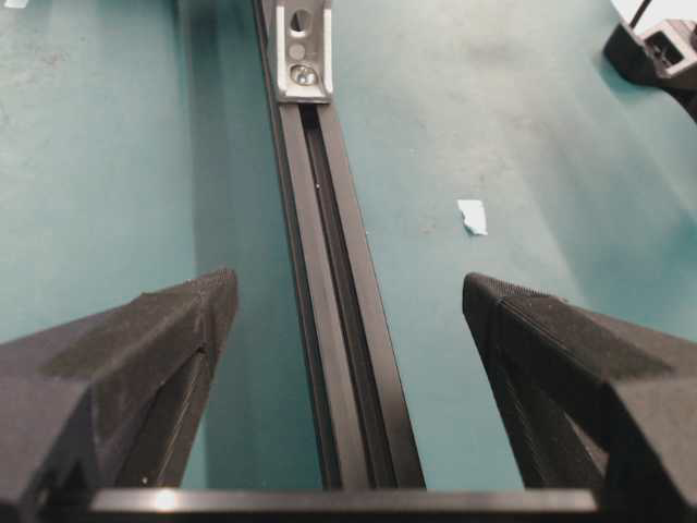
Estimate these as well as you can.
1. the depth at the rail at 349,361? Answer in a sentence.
It's 17.6cm away.
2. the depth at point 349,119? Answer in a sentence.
It's 29.1cm away.
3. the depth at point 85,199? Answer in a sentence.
It's 23.6cm away.
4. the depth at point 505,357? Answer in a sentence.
It's 14.0cm away.
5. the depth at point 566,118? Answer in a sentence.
It's 32.1cm away.
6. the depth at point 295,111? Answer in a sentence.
It's 23.0cm away.
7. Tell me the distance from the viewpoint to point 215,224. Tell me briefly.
Around 23.9cm.
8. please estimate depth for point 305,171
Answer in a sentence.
I'd estimate 21.4cm.
